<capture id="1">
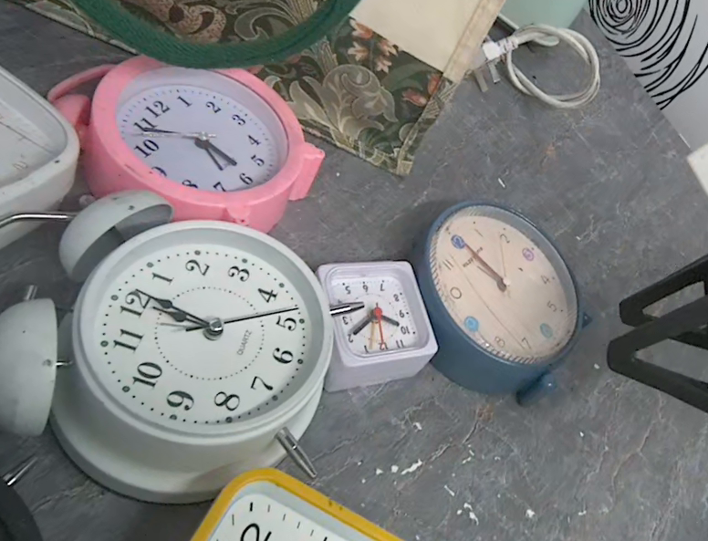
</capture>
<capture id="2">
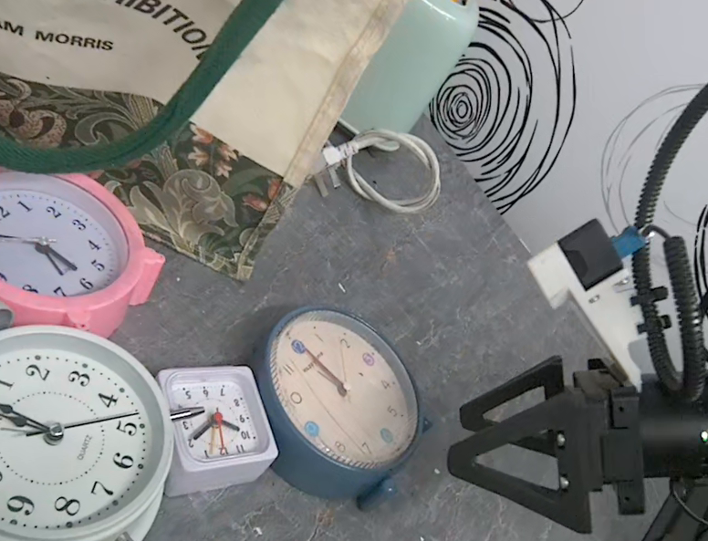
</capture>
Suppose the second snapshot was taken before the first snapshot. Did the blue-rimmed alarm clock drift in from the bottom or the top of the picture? the bottom
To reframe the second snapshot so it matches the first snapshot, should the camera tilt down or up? down
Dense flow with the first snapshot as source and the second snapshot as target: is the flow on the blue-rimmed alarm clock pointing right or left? left
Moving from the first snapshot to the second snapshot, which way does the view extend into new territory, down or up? up
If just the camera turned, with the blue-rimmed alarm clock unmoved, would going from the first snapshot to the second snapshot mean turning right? yes
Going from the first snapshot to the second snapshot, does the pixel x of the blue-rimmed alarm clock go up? no
